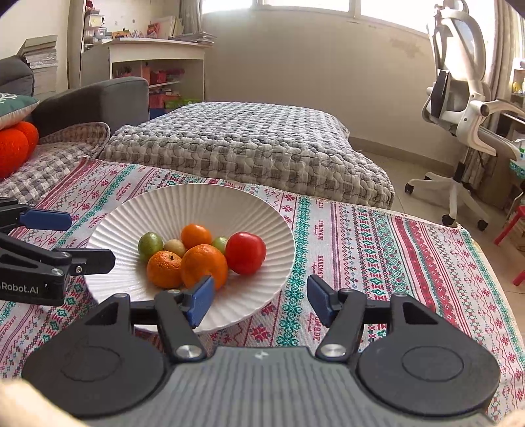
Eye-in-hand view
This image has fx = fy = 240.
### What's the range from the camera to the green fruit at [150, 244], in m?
0.222 m

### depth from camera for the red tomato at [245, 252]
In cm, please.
20.8 cm

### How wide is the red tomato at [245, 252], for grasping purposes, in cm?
3.6 cm

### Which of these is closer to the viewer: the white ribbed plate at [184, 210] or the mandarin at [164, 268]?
the mandarin

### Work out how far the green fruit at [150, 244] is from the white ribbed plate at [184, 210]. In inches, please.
3.0 in

